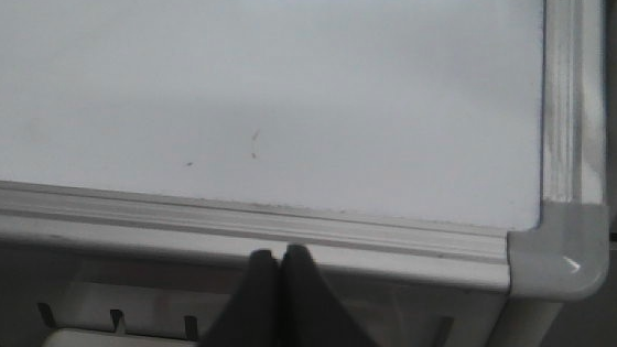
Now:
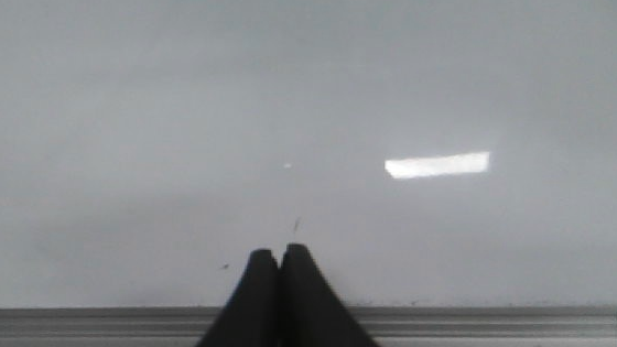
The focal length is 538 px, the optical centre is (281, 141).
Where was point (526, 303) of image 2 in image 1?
[434, 221]
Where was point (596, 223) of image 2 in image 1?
[494, 163]
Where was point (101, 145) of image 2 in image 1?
[105, 52]
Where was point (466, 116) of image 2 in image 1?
[402, 69]
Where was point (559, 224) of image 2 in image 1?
[465, 160]
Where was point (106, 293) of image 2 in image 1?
[80, 175]
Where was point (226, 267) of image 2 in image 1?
[191, 164]
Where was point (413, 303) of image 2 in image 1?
[343, 212]
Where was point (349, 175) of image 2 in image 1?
[306, 103]
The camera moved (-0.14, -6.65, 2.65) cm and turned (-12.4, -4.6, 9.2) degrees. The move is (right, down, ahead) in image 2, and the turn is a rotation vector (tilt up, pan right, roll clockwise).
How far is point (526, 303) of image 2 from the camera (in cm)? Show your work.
Same point in image 1: (434, 221)
Lens distortion: small
Without the rotation = (434, 221) rotated by (12.4, 4.6, -9.2) degrees = (483, 75)
Shift in y = 75 - 303 = -228 px
Pixels from centre = 75 - 141 = -66 px
Depth = (focal length * move down - pixels from centre * move ahead) / shift = (538 * (-6.65) - (-66) * 2.65) / (-228) = (-3577.7 - (-174.9)) / (-228) = -3402.8 / (-228) = 14.9 cm
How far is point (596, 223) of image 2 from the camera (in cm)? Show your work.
Same point in image 1: (494, 163)
Lens distortion: small
Without the rotation = (494, 163) rotated by (12.4, 4.6, -9.2) degrees = (542, 4)
Shift in y = 4 - 223 = -219 px
Pixels from centre = 4 - 141 = -137 px
Depth = (focal length * move down - pixels from centre * move ahead) / shift = (538 * (-6.65) - (-137) * 2.65) / (-219) = (-3577.7 - (-363.05)) / (-219) = -3214.65 / (-219) = 14.7 cm
